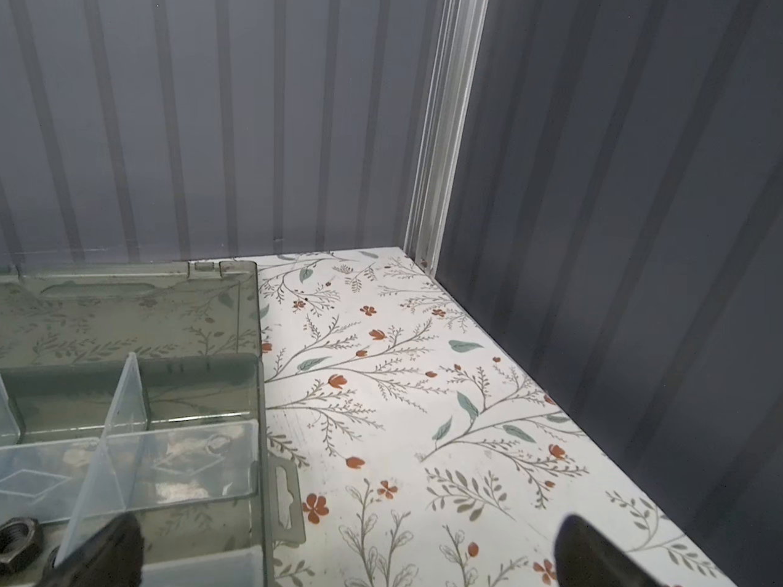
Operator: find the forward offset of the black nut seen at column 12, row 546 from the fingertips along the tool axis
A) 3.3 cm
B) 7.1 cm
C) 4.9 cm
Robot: B
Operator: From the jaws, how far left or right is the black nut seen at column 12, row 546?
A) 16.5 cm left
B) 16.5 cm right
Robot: A
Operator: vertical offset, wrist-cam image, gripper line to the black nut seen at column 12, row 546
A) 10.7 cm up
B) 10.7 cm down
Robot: B
